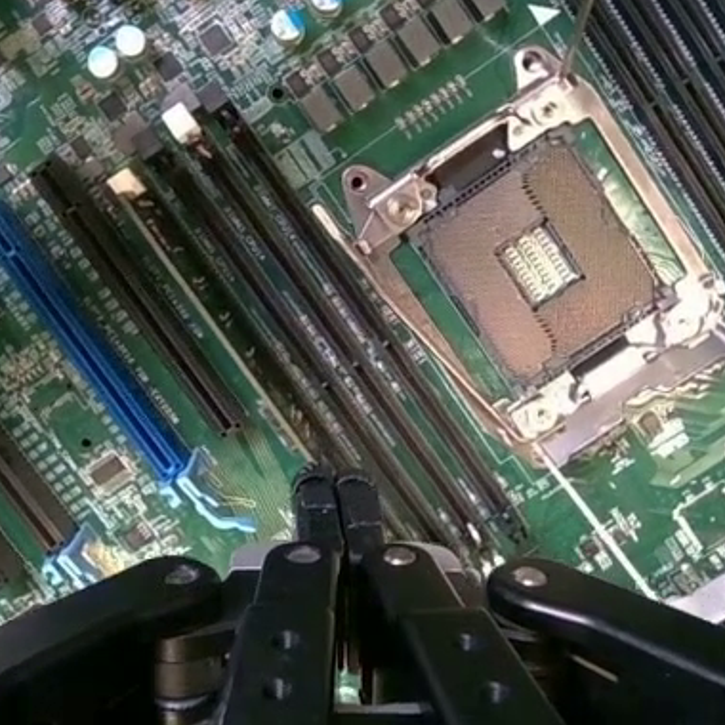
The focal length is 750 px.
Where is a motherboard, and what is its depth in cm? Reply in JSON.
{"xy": [237, 58], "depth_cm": 20.3}
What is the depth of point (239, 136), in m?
0.199
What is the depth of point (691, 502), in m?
0.215
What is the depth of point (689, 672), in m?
0.082
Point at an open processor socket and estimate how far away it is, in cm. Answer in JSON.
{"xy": [550, 252], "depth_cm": 20.7}
